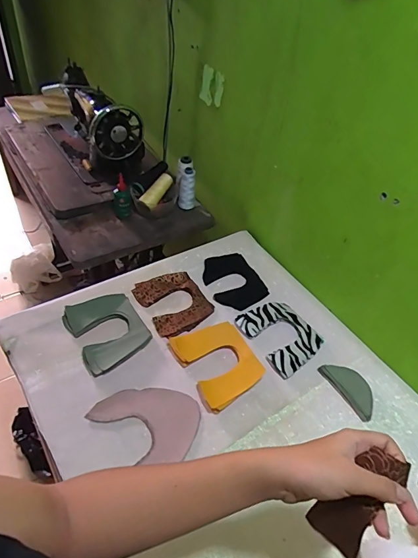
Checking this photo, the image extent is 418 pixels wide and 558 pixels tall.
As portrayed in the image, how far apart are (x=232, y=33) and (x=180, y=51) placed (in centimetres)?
19.9

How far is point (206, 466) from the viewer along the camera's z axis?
339mm

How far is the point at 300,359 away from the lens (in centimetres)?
73.7

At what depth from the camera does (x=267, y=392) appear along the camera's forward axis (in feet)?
2.277

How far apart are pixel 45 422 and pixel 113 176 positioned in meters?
0.690

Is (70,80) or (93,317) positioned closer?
(93,317)

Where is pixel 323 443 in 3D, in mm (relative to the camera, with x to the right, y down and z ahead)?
(102, 147, 344)

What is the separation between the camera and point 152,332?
0.769m

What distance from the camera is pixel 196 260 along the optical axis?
89.6 centimetres

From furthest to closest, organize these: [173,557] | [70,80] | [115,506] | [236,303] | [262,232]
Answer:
[70,80] > [262,232] > [236,303] > [173,557] > [115,506]

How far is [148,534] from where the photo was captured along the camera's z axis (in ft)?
1.103

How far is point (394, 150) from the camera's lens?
628 millimetres

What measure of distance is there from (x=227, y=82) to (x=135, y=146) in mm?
287

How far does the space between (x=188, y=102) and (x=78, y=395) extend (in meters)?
0.844

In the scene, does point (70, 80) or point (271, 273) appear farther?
point (70, 80)

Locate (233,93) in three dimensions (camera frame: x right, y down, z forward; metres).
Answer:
(0.059, -0.440, 0.912)

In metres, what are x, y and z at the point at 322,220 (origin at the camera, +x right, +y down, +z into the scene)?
(0.233, -0.120, 0.790)

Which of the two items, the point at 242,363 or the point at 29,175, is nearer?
the point at 242,363

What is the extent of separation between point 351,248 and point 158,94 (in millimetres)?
735

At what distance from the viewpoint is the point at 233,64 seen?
871 mm

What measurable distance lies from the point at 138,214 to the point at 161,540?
0.789 meters

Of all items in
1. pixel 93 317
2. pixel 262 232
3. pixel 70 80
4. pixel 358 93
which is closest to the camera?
pixel 358 93

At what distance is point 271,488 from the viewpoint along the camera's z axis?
1.081 feet
